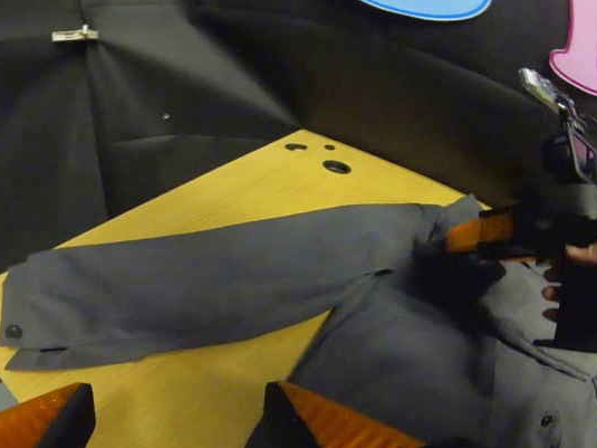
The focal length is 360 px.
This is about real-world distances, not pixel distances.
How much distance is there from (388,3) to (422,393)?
596 millimetres

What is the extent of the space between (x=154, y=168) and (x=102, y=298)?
0.553 meters

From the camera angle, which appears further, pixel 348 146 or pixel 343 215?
pixel 348 146

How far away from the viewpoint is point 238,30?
2.102 ft

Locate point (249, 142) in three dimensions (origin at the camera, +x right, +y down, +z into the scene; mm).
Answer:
(-106, -213, 801)

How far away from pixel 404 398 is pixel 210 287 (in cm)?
21.8

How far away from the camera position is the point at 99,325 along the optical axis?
0.254 meters

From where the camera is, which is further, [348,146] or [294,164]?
[348,146]

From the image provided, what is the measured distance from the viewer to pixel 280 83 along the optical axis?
0.713 meters

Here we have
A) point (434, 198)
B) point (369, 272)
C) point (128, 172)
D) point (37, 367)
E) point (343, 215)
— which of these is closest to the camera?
point (37, 367)

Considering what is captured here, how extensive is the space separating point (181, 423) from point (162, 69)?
0.728m

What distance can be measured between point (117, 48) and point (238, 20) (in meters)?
0.262

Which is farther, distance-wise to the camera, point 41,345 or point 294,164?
point 294,164

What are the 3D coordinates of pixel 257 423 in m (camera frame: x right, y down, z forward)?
(-0.018, 0.164, 0.223)

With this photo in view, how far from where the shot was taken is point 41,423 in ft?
0.263

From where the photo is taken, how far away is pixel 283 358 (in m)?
0.283

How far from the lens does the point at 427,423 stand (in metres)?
0.243

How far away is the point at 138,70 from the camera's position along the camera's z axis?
2.094 feet

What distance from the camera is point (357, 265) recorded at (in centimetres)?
41.3

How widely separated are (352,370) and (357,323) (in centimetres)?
5.7

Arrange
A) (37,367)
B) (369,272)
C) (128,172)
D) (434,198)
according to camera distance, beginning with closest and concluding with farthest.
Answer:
(37,367) < (369,272) < (434,198) < (128,172)

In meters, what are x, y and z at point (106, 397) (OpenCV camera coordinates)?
(-0.130, 0.148, 0.206)

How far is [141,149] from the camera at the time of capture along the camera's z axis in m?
0.726
